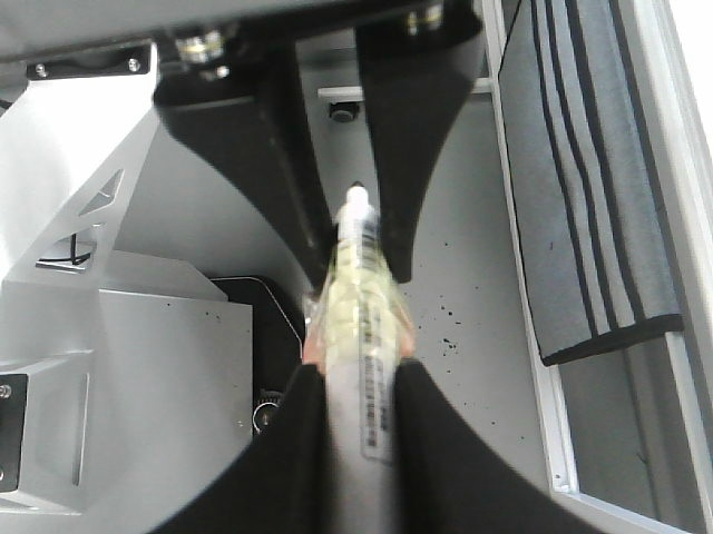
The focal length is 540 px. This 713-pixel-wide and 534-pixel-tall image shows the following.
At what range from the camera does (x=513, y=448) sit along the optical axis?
1.009 meters

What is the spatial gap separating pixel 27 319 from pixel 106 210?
0.114 metres

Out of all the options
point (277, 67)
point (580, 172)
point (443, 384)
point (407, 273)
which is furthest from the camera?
point (443, 384)

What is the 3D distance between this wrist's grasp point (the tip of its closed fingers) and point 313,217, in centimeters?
4.5

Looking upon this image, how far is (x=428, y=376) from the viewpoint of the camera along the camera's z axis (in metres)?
0.106

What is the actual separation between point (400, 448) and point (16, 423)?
0.342 meters

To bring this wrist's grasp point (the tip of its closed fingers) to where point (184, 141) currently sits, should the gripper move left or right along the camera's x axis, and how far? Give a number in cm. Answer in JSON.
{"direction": "left", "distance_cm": 3.4}

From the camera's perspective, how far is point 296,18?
0.087 m

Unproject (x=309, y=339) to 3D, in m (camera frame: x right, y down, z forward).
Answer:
(-0.013, 0.021, 0.134)

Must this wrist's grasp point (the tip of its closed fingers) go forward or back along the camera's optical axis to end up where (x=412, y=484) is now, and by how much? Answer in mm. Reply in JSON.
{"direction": "back", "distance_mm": 31}

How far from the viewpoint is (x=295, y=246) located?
134mm

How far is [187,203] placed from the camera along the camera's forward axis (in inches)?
45.93

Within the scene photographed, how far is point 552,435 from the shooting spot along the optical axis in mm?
634

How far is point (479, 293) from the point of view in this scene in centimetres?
109.4

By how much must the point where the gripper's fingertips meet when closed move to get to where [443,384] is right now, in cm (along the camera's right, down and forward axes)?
(15.8, 21.6, 92.9)

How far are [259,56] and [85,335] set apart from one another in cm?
52.5

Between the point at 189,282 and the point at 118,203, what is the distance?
38.9cm

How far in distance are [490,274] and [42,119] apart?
0.858m

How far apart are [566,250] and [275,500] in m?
0.494

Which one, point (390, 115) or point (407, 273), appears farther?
point (407, 273)

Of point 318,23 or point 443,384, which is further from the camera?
point 443,384

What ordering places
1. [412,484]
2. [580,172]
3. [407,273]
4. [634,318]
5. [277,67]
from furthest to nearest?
[580,172]
[634,318]
[407,273]
[277,67]
[412,484]

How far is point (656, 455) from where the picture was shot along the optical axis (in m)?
0.937

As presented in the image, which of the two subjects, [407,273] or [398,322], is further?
[407,273]

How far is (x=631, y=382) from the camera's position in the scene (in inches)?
40.11

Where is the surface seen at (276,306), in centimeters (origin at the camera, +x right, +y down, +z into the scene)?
(-15.3, 9.3, 99.2)

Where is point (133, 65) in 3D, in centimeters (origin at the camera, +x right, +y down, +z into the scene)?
(-17.1, -14.3, 41.3)
